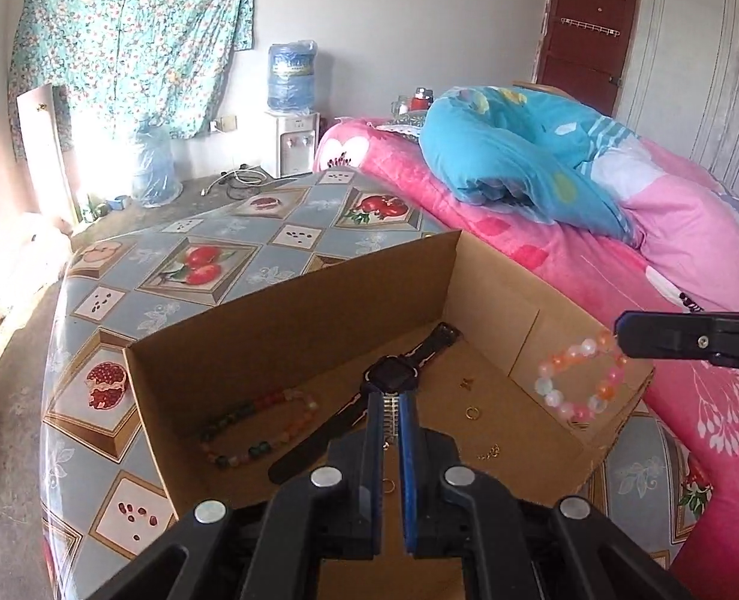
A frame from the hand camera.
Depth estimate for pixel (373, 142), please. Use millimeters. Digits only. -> 687
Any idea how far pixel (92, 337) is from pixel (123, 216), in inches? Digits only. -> 58.2
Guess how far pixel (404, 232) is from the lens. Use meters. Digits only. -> 0.480
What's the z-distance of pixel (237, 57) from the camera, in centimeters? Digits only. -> 141.2
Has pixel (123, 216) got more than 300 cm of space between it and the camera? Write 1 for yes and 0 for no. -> 0
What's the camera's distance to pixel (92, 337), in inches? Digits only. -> 11.7
